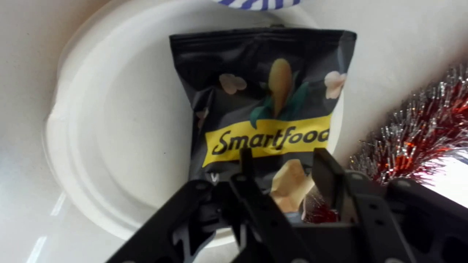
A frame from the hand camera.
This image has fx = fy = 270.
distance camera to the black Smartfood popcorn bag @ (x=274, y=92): 167 mm
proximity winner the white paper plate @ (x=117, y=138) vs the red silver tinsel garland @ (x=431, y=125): the white paper plate
